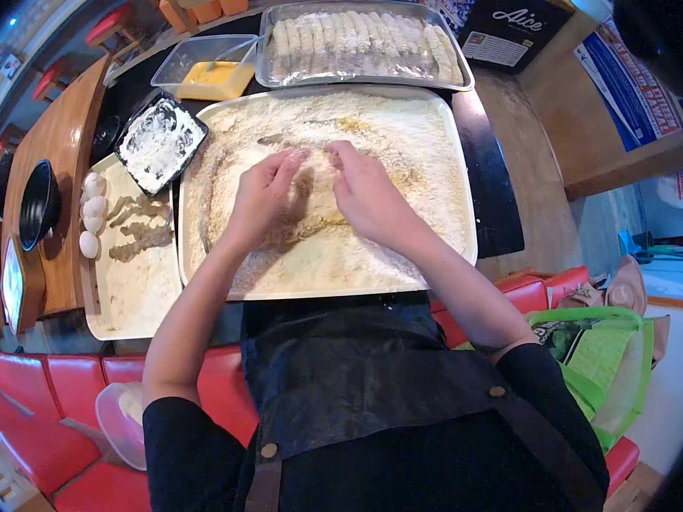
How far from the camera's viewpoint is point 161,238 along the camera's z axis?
0.33 metres

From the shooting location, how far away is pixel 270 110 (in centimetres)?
33.8

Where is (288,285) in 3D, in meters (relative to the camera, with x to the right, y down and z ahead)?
(-0.066, 0.037, 0.324)

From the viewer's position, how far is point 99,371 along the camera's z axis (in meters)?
0.52

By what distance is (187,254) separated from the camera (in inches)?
13.09

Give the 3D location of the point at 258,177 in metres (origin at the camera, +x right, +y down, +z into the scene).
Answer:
(-0.089, -0.087, 0.267)

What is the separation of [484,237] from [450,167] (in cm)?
11.2

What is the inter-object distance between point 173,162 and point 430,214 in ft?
1.25

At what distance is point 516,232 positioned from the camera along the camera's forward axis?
0.35 meters

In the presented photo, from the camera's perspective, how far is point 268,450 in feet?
0.56

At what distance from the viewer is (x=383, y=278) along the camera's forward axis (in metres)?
0.33

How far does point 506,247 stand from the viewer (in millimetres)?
347

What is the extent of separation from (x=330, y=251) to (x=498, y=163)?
312mm

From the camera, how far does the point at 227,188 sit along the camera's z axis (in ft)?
1.11

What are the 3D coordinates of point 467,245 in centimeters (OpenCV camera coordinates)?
(17.5, -1.6, 33.4)
